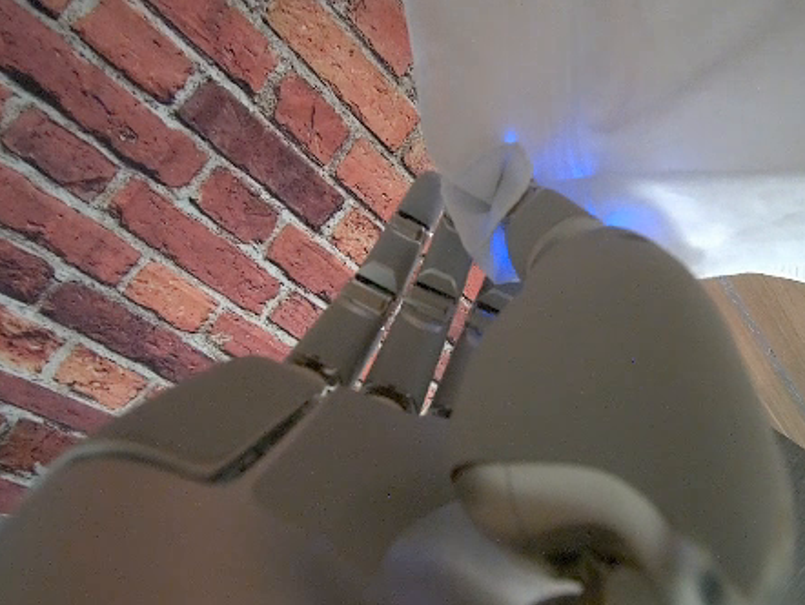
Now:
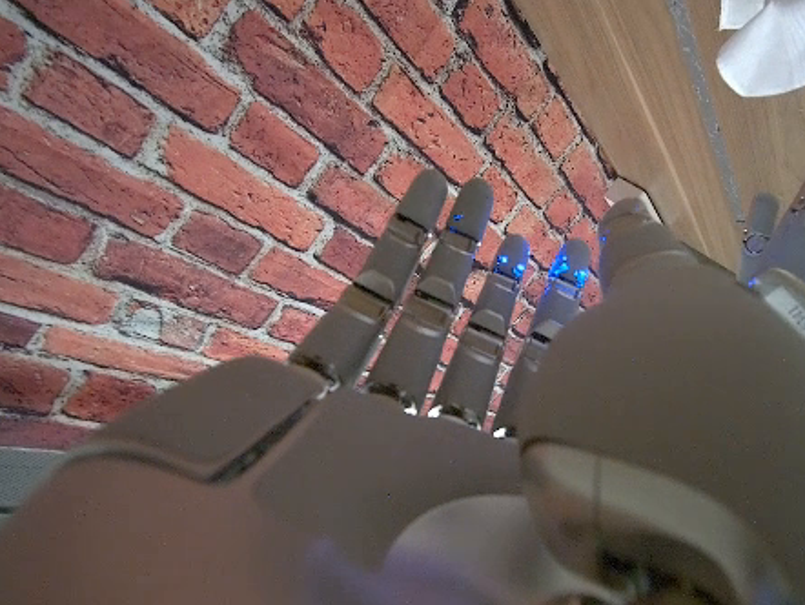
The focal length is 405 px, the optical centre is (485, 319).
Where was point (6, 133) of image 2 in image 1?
[251, 339]
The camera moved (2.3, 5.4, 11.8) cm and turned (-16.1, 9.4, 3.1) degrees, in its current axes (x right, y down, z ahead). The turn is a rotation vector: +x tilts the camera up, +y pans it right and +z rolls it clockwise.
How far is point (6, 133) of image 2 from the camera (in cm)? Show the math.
Same point in image 1: (251, 339)
Lens distortion: small, but non-square pixels can throw off triangulation
Depth ≈ 36.8 cm
